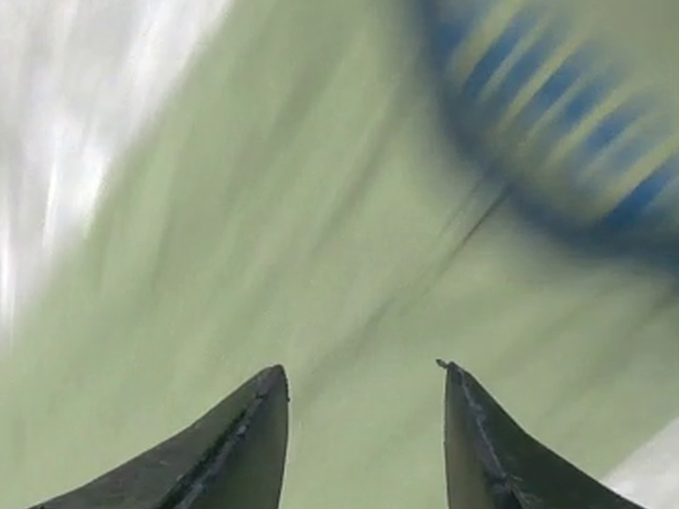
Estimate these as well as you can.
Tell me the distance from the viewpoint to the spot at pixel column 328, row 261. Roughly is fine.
The camera is 12 in from the spot at pixel column 328, row 261.
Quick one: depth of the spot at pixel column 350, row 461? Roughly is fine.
Its depth is about 13 in.
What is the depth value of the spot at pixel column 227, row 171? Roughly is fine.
Somewhere near 12 in.
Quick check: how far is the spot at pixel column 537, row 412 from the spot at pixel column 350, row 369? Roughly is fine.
My estimate is 3 in.
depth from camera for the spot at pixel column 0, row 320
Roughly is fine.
14 in or so.
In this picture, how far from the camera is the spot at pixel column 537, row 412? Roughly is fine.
I'd say 11 in.
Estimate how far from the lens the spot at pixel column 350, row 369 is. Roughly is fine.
Estimated at 12 in.
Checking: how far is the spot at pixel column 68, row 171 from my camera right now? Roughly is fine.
Looks like 13 in.
